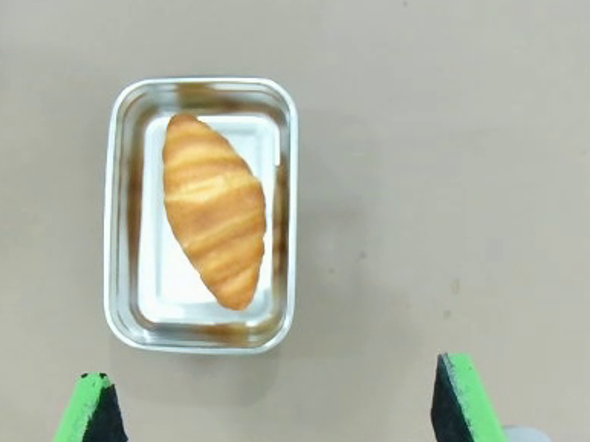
<question>what is distance between point (234, 127) and point (547, 346)
Use millimetres.</question>
<answer>The Euclidean distance from point (234, 127) to point (547, 346) measures 309mm.</answer>
<question>What is the distance between the camera and point (528, 305)? Use millimetres.</question>
<answer>The camera is separated from point (528, 305) by 422mm.</answer>
<question>Point (370, 87) from point (147, 141), distance? Use millimetres.</question>
<answer>The 3D distance between point (370, 87) and point (147, 141) comes to 176mm.</answer>
<question>Point (147, 141) is how far from the camera? Use millimetres.</question>
<answer>Point (147, 141) sits 396mm from the camera.</answer>
<question>Estimate how far from the lens point (370, 87) is. Use millimetres.</question>
<answer>The distance between the lens and point (370, 87) is 426mm.</answer>
<question>In this picture, how far from the camera is point (234, 127)? Use millimetres.</question>
<answer>Point (234, 127) sits 417mm from the camera.</answer>
